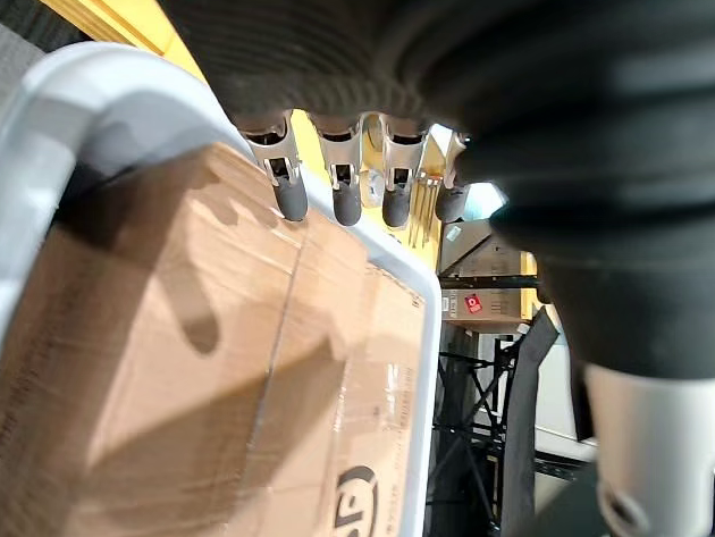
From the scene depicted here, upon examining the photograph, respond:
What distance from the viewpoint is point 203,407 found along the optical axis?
158mm

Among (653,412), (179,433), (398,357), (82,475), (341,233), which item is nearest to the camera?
(653,412)

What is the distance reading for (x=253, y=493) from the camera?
17.8 centimetres

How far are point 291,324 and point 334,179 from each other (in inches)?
3.86

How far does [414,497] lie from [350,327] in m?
0.243

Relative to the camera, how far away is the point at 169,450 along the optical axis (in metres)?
0.145

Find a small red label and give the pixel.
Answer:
[473,302]

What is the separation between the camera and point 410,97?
0.235ft

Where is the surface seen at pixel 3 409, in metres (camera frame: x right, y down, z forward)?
(-0.165, 0.066, 0.160)

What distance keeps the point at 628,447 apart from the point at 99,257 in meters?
0.215

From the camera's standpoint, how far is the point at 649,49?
0.043m

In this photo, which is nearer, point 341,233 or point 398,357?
point 341,233

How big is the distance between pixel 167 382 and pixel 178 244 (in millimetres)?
59

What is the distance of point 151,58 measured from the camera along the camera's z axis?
6.72 inches

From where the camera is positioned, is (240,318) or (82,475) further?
(240,318)

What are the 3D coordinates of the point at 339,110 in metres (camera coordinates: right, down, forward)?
(-0.004, -0.038, 0.085)

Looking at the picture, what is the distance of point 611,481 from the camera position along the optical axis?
0.242 feet

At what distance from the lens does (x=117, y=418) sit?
5.13 inches
